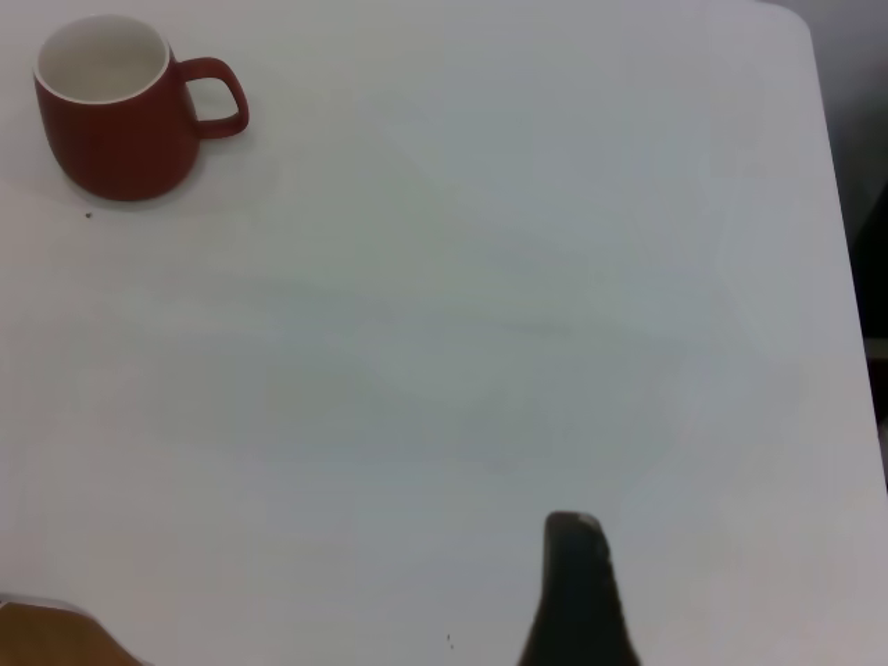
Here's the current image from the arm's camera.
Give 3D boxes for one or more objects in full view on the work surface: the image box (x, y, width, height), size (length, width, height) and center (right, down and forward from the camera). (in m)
red mug: [35, 15, 213, 186]; [0.113, 0.076, 0.093]; [-0.188, -0.137, 0.546] m

